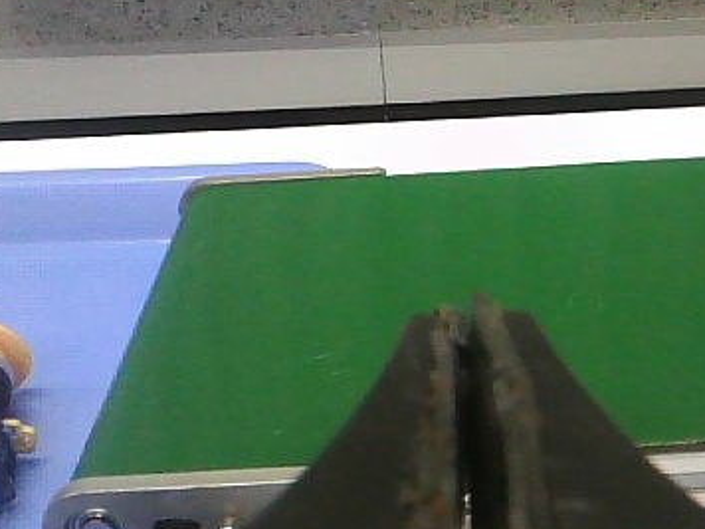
### Depth to the blue tray near (26, 240), please.
477 mm

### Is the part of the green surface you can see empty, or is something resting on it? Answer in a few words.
It looks empty

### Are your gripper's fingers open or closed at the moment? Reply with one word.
Closed

### Is the separation between the spot at pixel (256, 36) and the camera under 900 mm?
yes

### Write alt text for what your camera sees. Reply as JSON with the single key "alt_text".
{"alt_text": "A robot's dark gripper in front of a flat green surface with a metal edge, beside a blue area on the left"}

